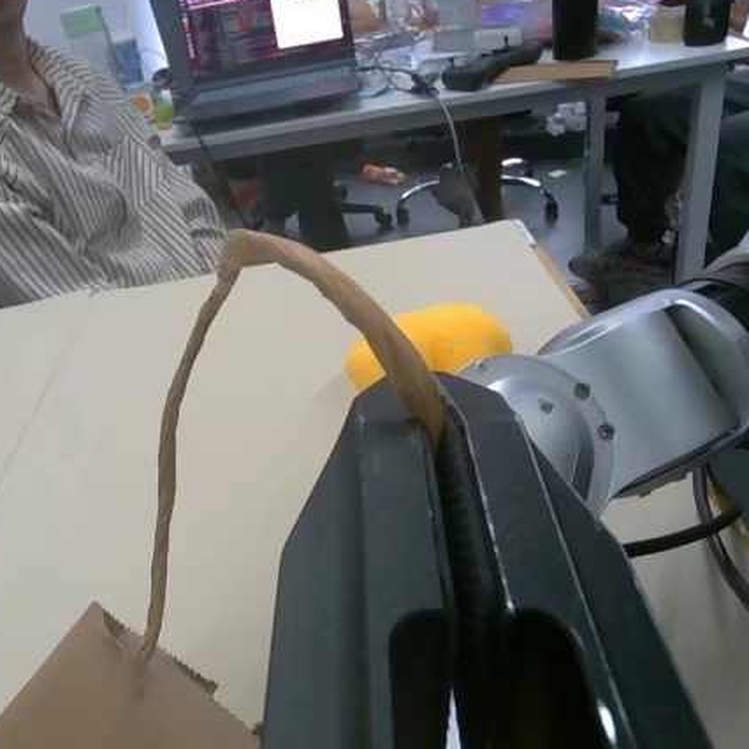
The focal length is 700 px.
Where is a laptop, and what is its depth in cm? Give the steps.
Position in the image: (257, 32)
Edge pixels: (167, 53), (349, 16)
Size in pixels = √((349 - 167)² + (53 - 16)²) = 186 px
Physical size ≈ 36.8 cm
Distance = focal length × physical size / size in pixels = 700 × 36.8 / 186 = 138.5 cm
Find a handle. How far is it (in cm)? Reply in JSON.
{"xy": [394, 345], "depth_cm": 8.1}
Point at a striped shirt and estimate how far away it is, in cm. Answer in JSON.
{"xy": [34, 204], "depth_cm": 89.2}
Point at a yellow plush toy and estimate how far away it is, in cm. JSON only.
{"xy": [452, 336], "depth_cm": 43.5}
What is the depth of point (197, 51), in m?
1.332
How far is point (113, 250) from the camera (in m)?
0.971
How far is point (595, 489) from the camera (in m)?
0.204
